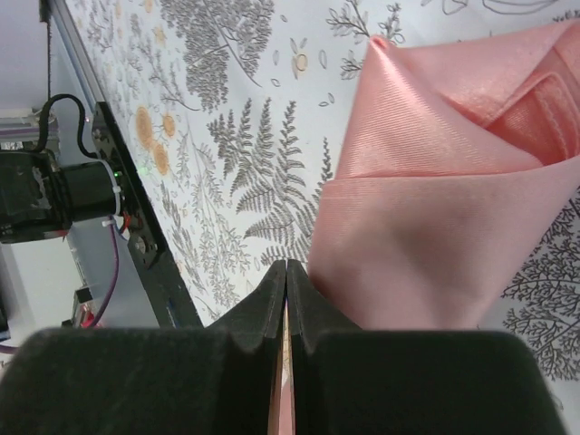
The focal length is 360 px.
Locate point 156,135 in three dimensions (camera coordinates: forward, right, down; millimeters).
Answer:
(318, -120, -77)

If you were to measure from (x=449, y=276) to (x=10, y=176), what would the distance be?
36.8cm

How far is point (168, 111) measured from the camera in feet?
0.952

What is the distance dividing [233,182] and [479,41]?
17.1cm

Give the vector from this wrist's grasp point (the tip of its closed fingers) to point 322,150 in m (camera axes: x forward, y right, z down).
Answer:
(0.026, 0.017, -0.054)

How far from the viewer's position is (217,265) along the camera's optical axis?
28.5 cm

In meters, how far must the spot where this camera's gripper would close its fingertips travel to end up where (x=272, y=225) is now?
0.072

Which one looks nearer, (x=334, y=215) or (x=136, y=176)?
(x=334, y=215)

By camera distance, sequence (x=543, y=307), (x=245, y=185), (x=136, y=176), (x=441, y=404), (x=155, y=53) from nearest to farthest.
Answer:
(x=441, y=404) < (x=543, y=307) < (x=245, y=185) < (x=155, y=53) < (x=136, y=176)

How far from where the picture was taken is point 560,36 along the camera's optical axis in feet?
0.298

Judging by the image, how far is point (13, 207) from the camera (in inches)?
12.26

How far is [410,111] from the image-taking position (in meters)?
0.097

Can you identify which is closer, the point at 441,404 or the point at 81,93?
the point at 441,404

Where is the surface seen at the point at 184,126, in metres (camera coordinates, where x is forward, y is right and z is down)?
(0.275, -0.082, -0.074)

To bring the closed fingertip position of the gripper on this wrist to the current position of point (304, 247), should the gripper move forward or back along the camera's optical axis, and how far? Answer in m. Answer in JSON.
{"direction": "forward", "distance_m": 0.052}

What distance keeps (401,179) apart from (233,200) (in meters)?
0.161

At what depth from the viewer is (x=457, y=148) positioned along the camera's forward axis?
9.3 cm

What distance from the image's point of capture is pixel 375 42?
0.098 meters

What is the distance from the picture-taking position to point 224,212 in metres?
0.258

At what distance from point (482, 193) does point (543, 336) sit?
0.211 feet

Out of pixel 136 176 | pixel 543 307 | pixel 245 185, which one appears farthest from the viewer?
pixel 136 176

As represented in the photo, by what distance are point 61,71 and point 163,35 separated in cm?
36.5

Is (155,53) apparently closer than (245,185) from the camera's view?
No

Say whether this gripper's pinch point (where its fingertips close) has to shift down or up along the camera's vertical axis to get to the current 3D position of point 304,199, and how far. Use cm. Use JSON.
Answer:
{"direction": "up", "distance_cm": 3.1}

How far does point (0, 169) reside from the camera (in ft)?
1.024

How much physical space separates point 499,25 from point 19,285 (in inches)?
99.12

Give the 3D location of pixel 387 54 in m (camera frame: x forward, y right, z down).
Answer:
(0.097, 0.027, -0.046)
